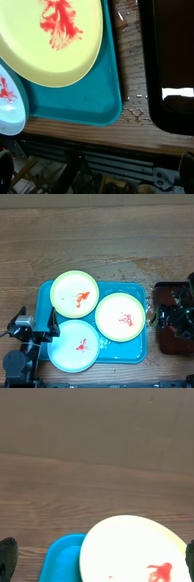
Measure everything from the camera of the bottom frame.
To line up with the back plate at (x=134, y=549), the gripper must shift right.
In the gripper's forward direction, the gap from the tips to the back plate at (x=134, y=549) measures 15.2 centimetres.
